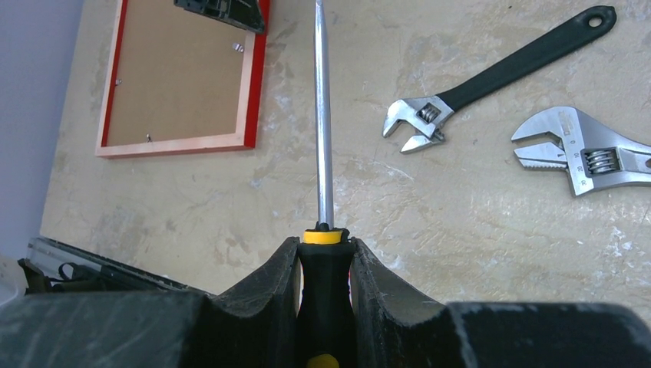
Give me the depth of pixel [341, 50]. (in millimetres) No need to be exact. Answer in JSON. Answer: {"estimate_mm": 360}
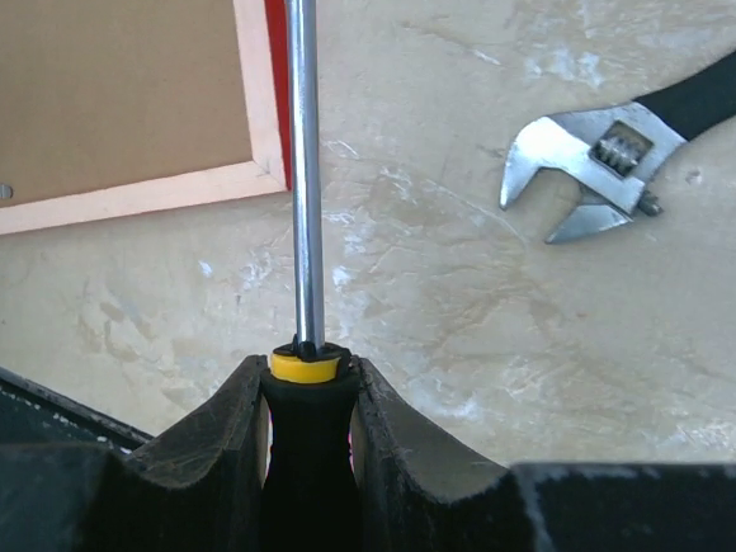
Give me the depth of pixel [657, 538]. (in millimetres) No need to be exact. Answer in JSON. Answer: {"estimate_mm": 32}
